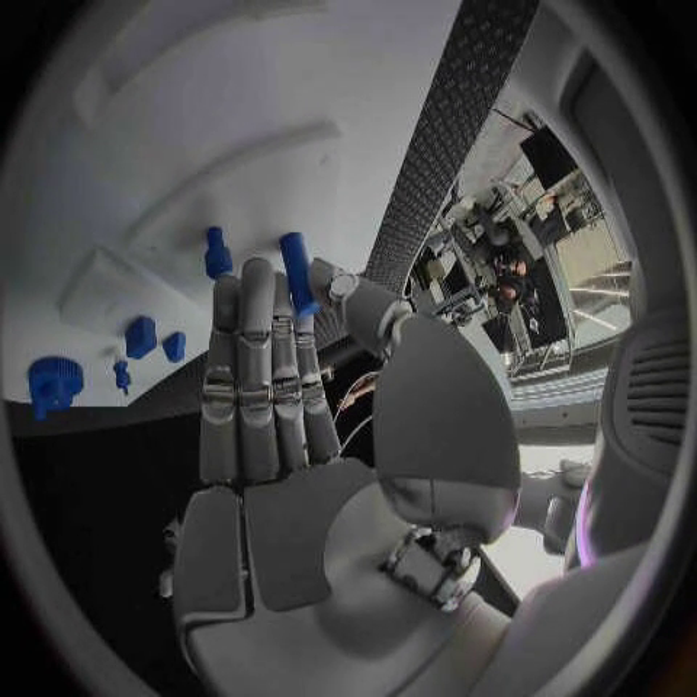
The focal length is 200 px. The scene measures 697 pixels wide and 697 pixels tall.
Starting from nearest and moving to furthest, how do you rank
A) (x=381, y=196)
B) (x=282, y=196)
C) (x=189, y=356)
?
(x=282, y=196) < (x=381, y=196) < (x=189, y=356)

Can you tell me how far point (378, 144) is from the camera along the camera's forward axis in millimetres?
85

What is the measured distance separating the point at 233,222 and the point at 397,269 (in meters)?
0.26

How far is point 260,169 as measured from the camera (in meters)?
0.07

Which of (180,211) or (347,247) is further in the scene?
(347,247)

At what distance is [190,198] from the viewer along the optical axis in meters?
0.06

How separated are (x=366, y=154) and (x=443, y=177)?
0.334ft

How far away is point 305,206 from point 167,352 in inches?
5.47

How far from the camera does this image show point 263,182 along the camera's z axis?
0.250 ft

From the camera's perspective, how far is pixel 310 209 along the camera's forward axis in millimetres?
109

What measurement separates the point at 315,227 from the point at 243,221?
2.05 inches

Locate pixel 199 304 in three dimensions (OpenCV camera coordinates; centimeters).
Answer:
(-11.0, -2.7, 12.5)

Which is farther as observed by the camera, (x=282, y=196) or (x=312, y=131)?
(x=282, y=196)

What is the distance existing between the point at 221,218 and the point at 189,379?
0.25 meters

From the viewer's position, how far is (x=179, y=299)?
0.349 feet

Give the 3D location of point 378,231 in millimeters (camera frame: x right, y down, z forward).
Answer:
(34, -92, 180)

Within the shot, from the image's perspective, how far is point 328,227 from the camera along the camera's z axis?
0.13 meters

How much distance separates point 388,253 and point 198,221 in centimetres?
21.0

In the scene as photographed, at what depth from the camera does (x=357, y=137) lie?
0.252 ft

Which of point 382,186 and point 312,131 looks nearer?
point 312,131

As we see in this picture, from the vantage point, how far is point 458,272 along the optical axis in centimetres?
125.0

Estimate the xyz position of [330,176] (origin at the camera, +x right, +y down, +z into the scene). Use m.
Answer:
(-0.007, -0.076, 0.093)

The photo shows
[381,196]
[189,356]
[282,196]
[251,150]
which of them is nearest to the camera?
[251,150]
